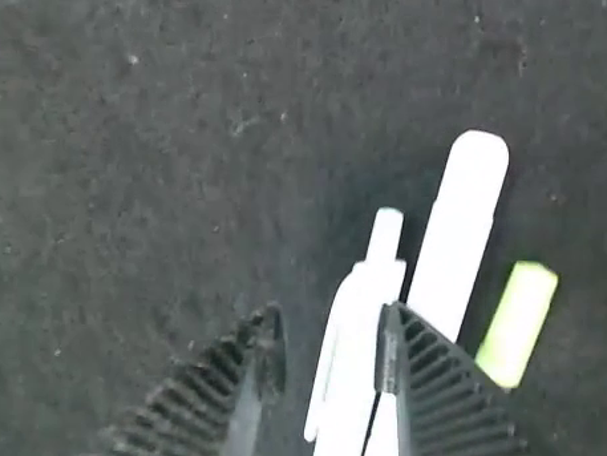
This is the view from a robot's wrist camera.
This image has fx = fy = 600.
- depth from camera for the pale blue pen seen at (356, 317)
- 126 millimetres
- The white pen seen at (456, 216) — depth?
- 123 millimetres
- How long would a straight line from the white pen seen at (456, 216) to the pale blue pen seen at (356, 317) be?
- 29 millimetres
